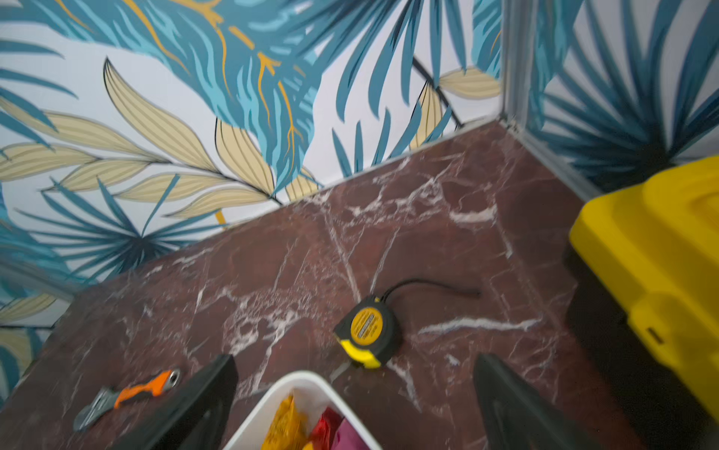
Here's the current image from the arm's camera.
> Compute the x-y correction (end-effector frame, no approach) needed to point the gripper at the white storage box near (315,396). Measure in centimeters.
left by 4.0 cm, down by 17.8 cm
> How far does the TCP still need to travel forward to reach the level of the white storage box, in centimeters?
9.5 cm
